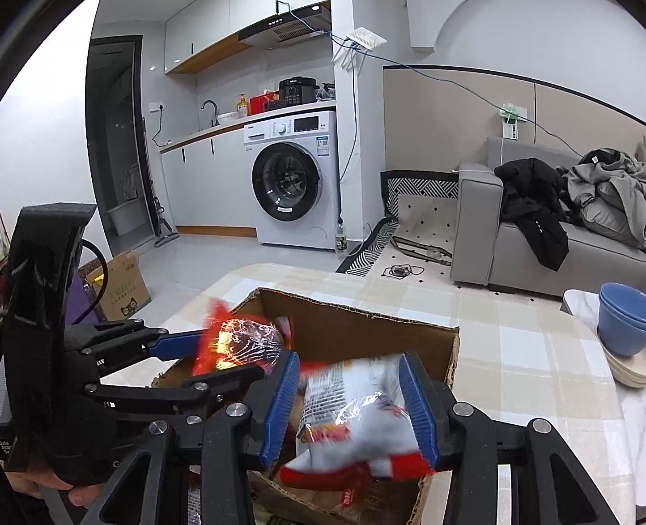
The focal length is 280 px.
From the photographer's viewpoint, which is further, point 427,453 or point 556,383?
point 556,383

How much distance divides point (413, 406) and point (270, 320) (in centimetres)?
23.1

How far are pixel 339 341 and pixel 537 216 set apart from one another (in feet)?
3.927

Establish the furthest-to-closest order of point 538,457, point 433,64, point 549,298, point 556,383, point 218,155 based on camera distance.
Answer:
1. point 218,155
2. point 433,64
3. point 549,298
4. point 556,383
5. point 538,457

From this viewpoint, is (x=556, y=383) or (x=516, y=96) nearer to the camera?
(x=556, y=383)

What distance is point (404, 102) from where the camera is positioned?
1.674 metres

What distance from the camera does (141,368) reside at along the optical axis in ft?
1.091

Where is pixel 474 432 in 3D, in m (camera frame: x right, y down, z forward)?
(0.040, 0.045, 0.055)

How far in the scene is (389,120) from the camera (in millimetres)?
1784

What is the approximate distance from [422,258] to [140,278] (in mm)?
1732

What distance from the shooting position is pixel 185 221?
8.247 ft

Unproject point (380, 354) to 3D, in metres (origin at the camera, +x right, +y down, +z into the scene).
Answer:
(0.054, 0.086, 0.244)

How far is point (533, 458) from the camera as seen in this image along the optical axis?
0.132 ft

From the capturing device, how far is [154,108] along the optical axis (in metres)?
2.051

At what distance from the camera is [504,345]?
0.994 feet

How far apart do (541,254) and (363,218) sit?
1055 mm

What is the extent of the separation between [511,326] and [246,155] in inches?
73.33

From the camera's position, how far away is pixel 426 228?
75.66 inches

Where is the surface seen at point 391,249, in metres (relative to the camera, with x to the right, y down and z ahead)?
(0.447, -0.088, 1.760)

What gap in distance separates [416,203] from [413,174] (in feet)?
0.712

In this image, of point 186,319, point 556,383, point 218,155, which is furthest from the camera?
point 218,155

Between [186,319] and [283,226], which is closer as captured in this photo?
[186,319]

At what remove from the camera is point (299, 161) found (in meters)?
1.580
